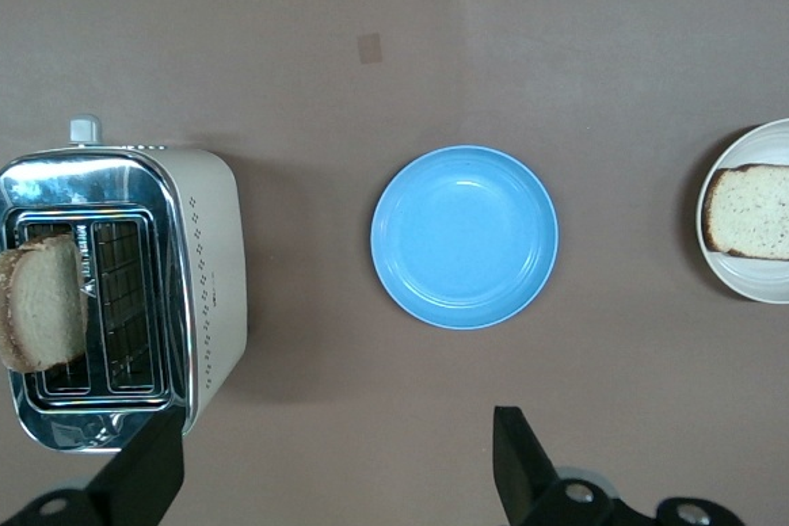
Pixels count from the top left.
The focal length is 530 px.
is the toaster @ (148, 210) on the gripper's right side No.
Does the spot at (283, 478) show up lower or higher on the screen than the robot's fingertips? Lower.
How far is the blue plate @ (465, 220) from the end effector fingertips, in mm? About 427 mm.
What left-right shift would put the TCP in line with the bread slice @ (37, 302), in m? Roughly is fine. Left 0.24 m.
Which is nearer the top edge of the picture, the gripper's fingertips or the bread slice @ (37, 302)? The bread slice @ (37, 302).
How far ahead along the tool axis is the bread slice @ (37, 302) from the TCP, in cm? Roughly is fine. About 22 cm.
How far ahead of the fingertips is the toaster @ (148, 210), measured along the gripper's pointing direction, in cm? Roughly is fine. About 24 cm.
